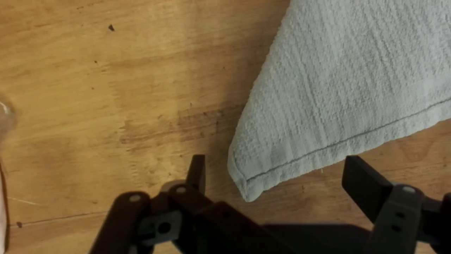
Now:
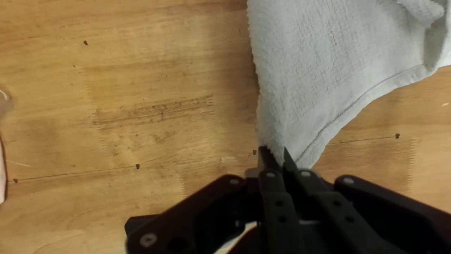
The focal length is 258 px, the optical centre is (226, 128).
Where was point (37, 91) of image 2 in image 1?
[47, 100]
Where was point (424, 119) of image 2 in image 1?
out of view
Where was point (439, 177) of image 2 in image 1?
out of view
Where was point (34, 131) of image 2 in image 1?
[43, 156]
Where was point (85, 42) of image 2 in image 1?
[110, 27]
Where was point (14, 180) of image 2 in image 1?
[18, 223]
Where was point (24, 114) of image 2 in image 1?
[31, 133]
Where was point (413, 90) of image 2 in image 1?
out of view
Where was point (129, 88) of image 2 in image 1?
[170, 89]
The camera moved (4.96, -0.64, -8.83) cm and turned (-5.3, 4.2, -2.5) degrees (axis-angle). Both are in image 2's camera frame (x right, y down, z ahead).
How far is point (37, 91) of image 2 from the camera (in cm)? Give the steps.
In image 1: (47, 100)
Lens distortion: small
Corrected for the turn = (47, 100) rotated by (5.3, -4.2, 2.5) degrees = (16, 64)
Shift in y = 64 - 91 = -27 px
Pixels from centre = 64 - 128 = -64 px
Depth = (focal length * move down - pixels from centre * move ahead) / shift = (258 * (-0.64) - (-64) * (-8.83)) / (-27) = (-165.12 - 565.12) / (-27) = -730.24 / (-27) = 27.0 cm
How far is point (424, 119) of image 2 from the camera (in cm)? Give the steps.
In image 1: out of view, so can't triangulate
Estimated depth ≈ 28.4 cm
